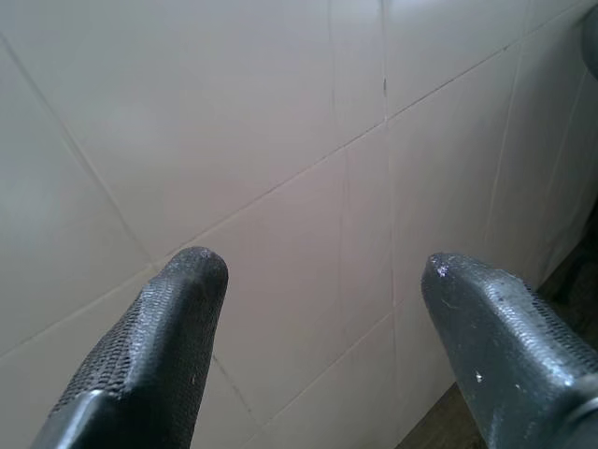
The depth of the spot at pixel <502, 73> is 37 cm.
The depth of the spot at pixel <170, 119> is 19 cm.
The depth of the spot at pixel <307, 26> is 21 cm.
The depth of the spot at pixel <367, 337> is 44 cm.
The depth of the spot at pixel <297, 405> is 41 cm.
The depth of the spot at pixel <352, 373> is 46 cm.
